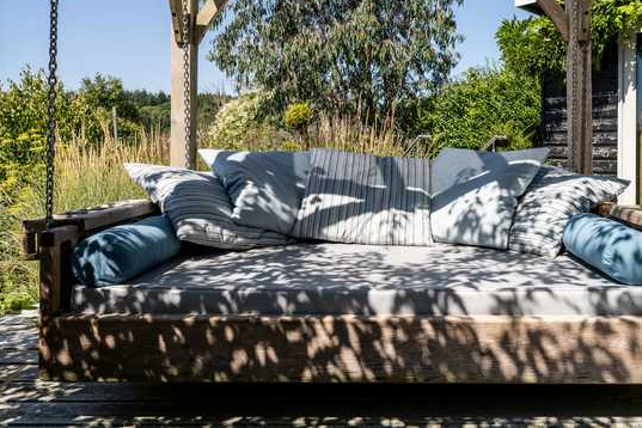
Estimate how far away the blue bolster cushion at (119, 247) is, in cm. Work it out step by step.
Opposite edges: (72, 274), (175, 233)
Physical span ≈ 40.4 cm
Apparent span = √((175 - 72)² + (274 - 233)²) = 111 px
Focal length ≈ 630 px
Distance from the camera = focal length × physical span / apparent span = 630 × 40.4 / 111 = 229.3 cm
